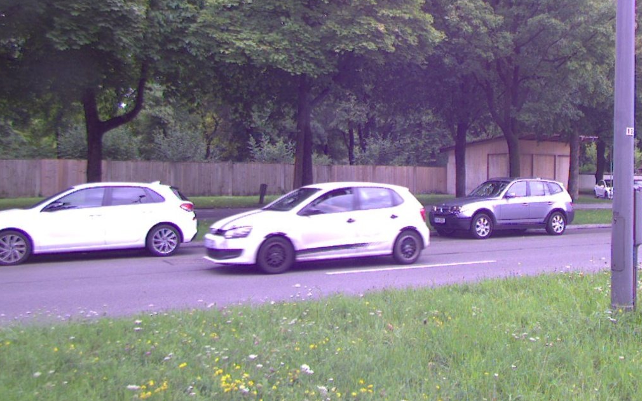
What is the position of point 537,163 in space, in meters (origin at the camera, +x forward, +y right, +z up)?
(37.62, 13.51, 2.18)

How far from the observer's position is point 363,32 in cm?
1497

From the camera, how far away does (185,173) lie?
3479 centimetres

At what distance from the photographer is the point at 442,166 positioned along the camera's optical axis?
4198 centimetres

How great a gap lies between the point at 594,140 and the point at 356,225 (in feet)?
160

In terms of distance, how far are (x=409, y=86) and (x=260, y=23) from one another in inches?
483

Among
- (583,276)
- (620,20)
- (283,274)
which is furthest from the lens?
(283,274)

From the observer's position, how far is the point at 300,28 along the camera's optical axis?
50.7ft

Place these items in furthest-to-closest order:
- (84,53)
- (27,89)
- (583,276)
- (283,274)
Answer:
(27,89), (84,53), (283,274), (583,276)

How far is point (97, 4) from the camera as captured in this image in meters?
12.4

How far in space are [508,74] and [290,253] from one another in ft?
57.2

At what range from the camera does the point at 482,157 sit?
38.3m

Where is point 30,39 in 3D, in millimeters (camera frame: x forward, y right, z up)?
(17141, -7431, 4053)

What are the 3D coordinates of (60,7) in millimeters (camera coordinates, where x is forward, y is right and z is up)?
(14420, -5677, 4086)

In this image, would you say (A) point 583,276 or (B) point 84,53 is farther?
(B) point 84,53

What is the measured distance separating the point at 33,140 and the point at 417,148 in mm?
53204

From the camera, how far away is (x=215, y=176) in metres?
35.4

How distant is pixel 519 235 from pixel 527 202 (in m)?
1.94

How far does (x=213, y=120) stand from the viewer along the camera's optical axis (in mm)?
69402

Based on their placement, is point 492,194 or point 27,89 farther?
point 27,89

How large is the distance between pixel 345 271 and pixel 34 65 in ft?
40.6

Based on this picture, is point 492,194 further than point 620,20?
Yes

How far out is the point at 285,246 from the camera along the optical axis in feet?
34.2
